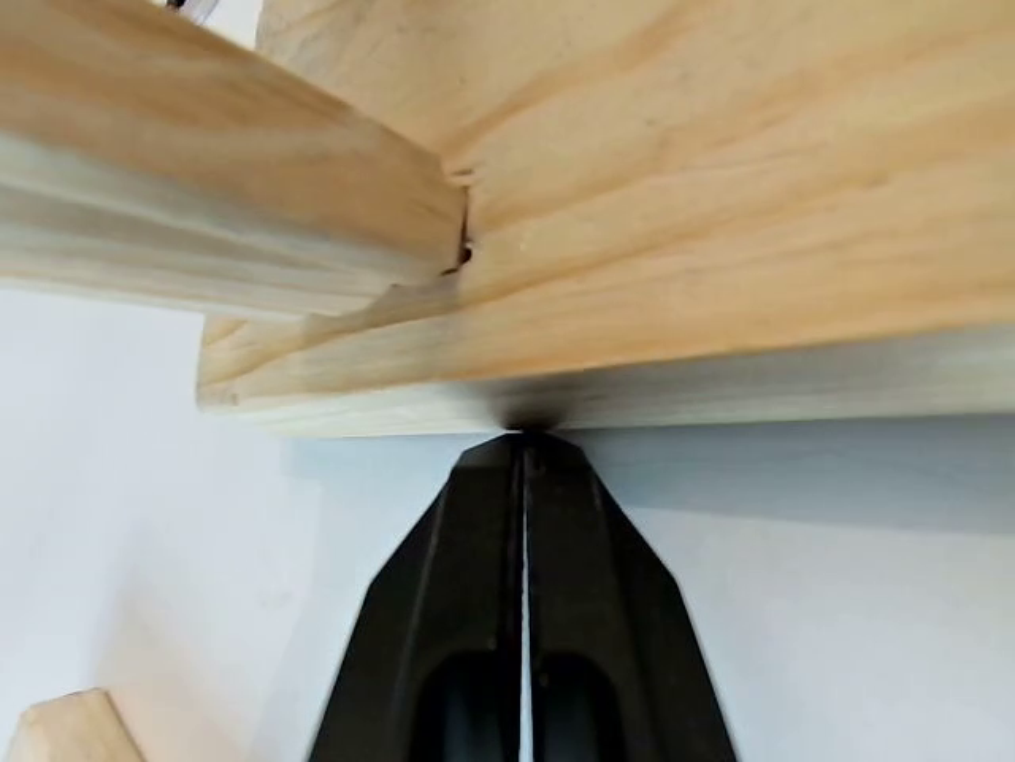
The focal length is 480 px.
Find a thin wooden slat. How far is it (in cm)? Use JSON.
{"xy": [178, 173], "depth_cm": 4.7}
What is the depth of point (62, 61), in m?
0.040
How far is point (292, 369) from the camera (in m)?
0.099
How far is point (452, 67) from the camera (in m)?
0.080
